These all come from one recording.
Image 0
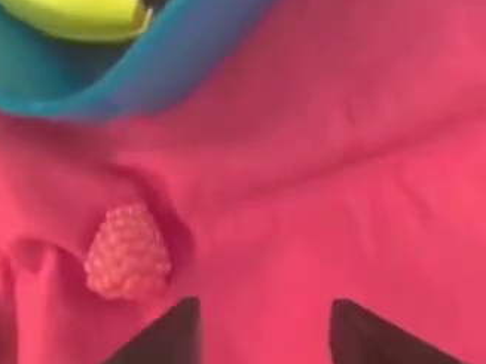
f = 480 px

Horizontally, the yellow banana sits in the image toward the left.
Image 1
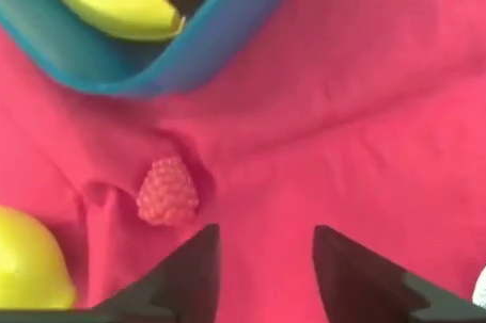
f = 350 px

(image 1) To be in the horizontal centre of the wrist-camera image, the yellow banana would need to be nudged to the right.
